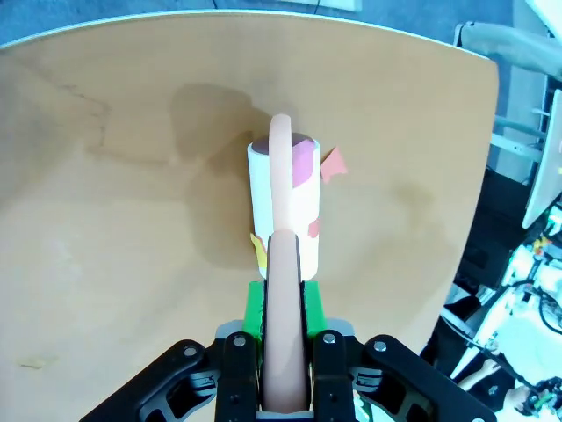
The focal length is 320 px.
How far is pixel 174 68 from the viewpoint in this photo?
166mm

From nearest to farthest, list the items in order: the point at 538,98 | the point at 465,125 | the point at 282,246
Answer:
the point at 282,246 < the point at 465,125 < the point at 538,98

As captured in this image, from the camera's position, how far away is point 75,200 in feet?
0.540

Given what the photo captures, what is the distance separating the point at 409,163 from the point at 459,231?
0.227 metres

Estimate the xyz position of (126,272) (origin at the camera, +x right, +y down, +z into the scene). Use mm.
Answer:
(-106, 39, 201)

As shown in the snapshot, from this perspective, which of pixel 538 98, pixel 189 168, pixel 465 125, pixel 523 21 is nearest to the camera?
pixel 189 168

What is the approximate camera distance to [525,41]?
3.508ft

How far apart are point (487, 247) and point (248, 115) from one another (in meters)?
1.454

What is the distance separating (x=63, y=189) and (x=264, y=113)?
13.9cm

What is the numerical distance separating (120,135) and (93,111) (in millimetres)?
23

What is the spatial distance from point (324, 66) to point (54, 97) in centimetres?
18.3

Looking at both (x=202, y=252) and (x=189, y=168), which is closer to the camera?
(x=189, y=168)

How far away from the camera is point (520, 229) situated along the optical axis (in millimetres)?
1202

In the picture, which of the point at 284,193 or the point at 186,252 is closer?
the point at 284,193

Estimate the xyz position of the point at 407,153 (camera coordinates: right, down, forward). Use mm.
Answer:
(132, -65, 309)

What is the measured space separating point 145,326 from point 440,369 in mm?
2296

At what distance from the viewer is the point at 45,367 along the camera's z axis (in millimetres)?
187

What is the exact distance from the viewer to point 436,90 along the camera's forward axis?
0.978 feet

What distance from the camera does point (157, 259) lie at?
21.1cm

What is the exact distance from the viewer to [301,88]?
0.711 feet

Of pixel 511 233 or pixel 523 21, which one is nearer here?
pixel 511 233

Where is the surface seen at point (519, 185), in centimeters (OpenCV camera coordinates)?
(165.9, -21.4, 176.5)

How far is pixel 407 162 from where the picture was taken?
314 mm
